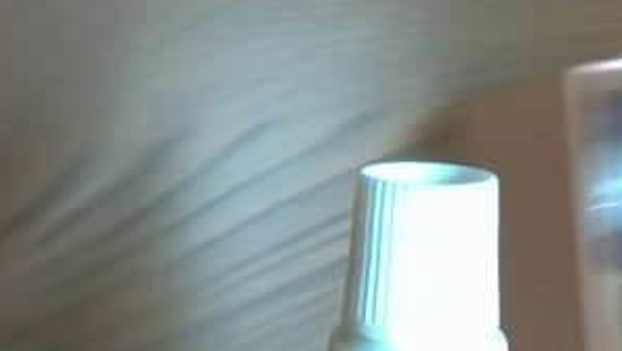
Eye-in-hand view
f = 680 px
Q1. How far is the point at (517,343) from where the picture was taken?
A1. 238 mm

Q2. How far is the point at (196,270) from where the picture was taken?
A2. 272 mm

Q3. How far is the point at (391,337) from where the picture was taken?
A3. 70 mm

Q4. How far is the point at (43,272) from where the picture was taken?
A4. 260 mm

